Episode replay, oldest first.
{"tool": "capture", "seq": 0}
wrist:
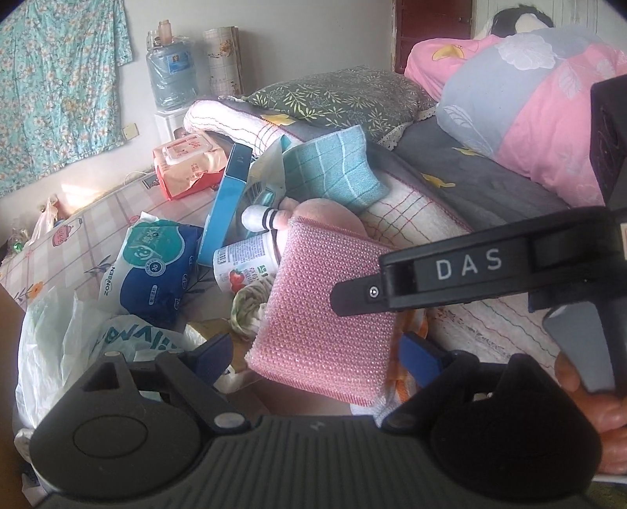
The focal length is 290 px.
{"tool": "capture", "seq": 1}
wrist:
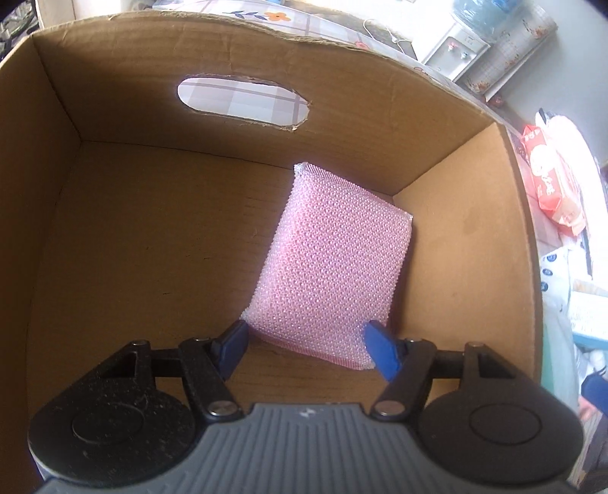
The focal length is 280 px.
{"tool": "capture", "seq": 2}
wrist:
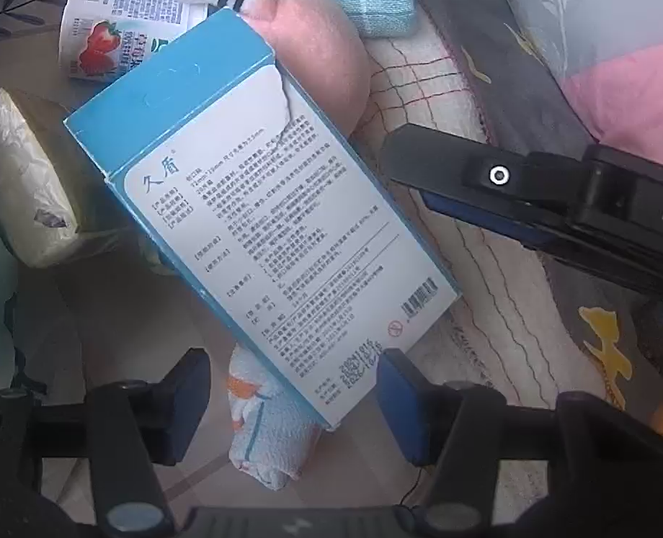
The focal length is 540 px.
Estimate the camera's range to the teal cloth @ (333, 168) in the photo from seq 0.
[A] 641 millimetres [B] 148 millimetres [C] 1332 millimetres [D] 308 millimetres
[D]
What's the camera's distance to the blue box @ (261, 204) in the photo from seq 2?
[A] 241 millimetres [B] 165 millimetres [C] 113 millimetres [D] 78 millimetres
[B]
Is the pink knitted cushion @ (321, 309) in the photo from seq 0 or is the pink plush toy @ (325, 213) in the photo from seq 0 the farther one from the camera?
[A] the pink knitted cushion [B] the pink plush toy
[B]
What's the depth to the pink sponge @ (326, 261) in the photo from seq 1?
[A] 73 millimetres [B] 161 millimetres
[B]
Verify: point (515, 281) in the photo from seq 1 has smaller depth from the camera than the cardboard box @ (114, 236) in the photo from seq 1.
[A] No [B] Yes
[B]
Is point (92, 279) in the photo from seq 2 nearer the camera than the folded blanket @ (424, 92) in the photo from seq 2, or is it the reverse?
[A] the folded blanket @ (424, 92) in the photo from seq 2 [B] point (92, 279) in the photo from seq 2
[B]
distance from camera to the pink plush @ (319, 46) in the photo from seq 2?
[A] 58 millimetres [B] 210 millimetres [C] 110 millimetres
[B]
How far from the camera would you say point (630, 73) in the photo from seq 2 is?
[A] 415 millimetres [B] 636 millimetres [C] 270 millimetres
[A]
